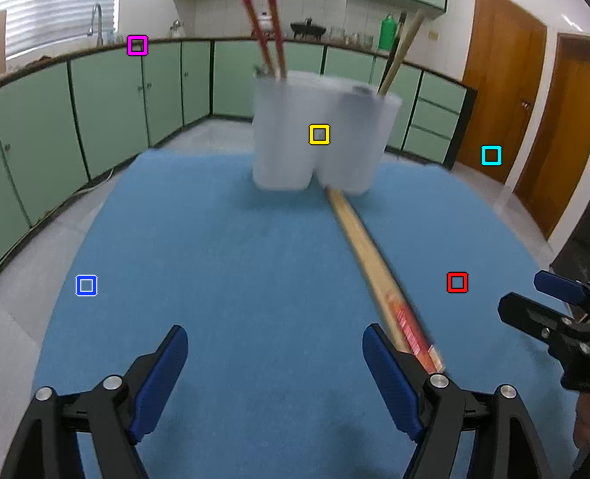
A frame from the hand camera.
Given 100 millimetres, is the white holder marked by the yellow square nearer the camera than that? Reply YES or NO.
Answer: NO
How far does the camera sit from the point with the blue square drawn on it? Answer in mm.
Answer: 158 millimetres.
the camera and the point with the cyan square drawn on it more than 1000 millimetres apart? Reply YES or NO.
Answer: YES
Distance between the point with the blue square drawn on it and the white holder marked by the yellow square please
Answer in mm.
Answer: Close to 247 millimetres.
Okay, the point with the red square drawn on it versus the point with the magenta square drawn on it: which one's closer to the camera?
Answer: It looks like the point with the red square drawn on it is nearer.
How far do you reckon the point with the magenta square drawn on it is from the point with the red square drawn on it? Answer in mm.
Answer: It comes to 1687 millimetres.
